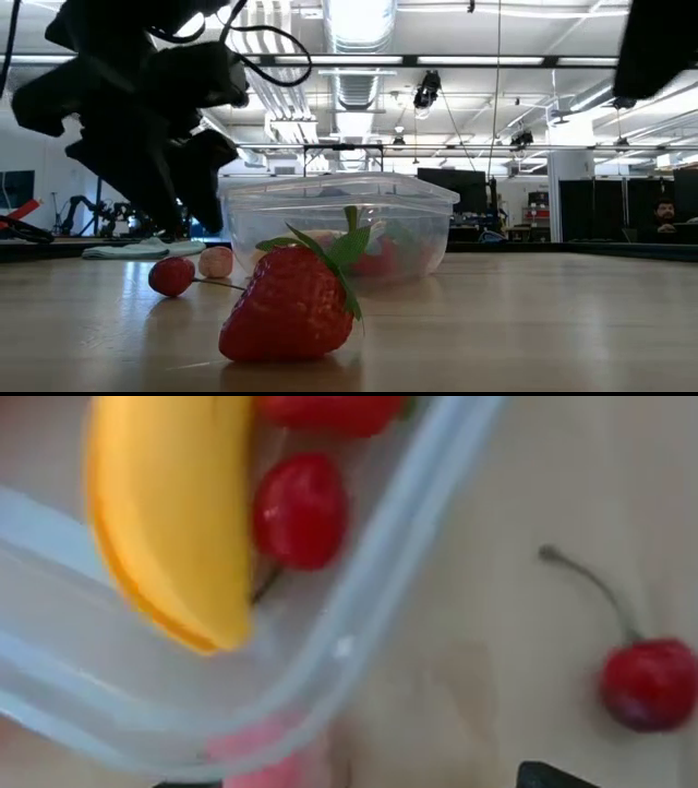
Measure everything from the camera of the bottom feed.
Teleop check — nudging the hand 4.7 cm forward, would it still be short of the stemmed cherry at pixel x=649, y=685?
No.

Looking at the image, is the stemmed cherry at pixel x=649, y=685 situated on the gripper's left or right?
Right.

